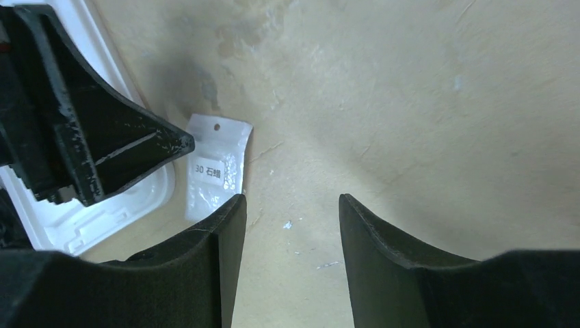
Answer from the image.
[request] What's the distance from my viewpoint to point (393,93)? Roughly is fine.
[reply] ~191 mm
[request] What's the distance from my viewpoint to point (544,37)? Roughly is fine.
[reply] ~160 mm
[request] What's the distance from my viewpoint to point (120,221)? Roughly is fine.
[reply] ~281 mm
